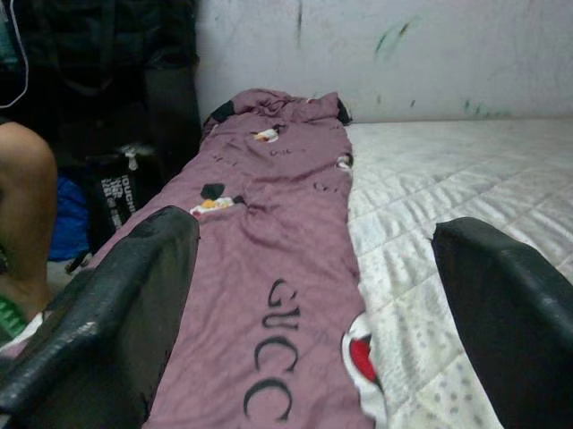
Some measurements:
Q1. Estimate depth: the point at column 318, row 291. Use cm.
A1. It's 41.2 cm away.

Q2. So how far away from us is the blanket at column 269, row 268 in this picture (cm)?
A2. Approximately 47.2 cm.

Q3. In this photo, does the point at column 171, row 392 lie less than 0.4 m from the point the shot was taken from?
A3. yep

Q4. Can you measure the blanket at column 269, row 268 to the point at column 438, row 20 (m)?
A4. Around 1.093 m, point to point.

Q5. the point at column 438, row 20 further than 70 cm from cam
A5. yep

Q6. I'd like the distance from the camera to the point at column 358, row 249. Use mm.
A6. Roughly 546 mm from the viewpoint.

